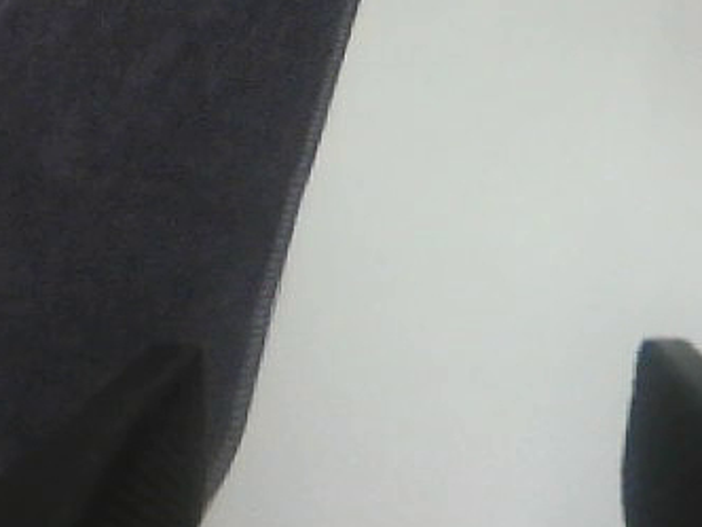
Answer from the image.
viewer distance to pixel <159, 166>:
39.1 centimeters
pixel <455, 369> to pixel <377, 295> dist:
3.7 centimeters
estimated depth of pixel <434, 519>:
33.4 centimeters
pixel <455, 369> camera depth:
35.5 centimeters
